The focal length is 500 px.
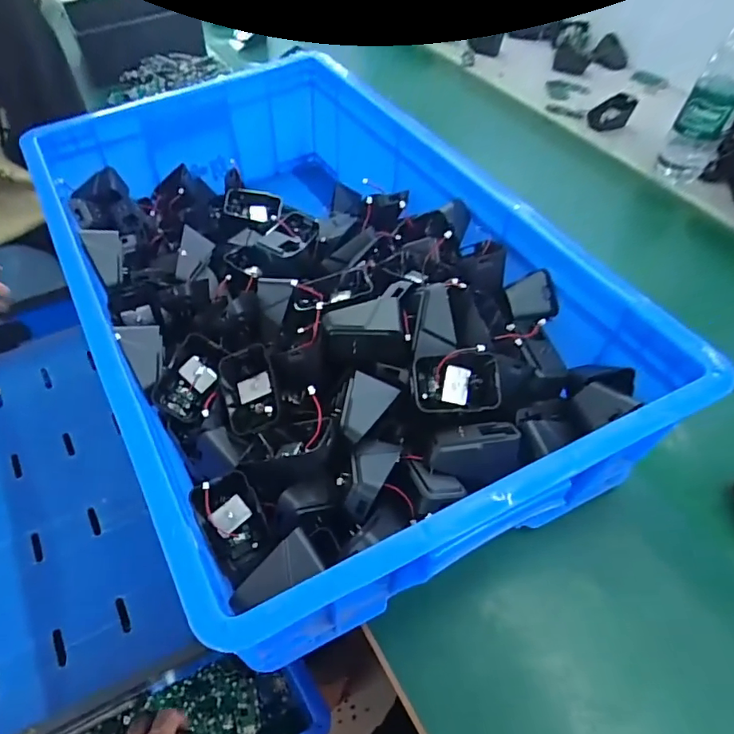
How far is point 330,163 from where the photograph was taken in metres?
0.781

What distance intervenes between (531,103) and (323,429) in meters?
0.914

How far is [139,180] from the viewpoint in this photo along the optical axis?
2.214ft

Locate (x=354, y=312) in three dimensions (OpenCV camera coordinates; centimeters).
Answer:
(-1.5, -4.1, 43.0)

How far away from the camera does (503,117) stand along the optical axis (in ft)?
3.700

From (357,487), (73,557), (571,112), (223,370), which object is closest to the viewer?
(357,487)

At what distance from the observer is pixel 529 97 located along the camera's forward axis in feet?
3.475

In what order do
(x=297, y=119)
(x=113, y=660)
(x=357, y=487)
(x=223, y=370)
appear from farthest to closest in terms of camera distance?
(x=297, y=119) → (x=113, y=660) → (x=223, y=370) → (x=357, y=487)

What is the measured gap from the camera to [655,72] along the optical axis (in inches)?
43.71

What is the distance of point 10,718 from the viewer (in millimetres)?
419

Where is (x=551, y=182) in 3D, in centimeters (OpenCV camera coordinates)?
(34.1, -34.1, 109.5)

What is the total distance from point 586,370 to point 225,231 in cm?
46.1

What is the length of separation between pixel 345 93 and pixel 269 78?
0.105m

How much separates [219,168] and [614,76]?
862mm

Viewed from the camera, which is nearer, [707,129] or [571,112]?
[707,129]

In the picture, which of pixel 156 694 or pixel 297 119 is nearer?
pixel 156 694

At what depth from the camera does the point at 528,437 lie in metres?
0.382

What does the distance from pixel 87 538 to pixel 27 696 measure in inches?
7.09

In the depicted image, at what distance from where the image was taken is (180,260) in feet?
1.841

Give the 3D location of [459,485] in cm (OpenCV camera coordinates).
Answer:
(6.1, 8.6, 35.2)

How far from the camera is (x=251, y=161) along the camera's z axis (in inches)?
29.91

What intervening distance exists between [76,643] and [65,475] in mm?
230

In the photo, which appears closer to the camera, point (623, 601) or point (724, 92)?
point (623, 601)
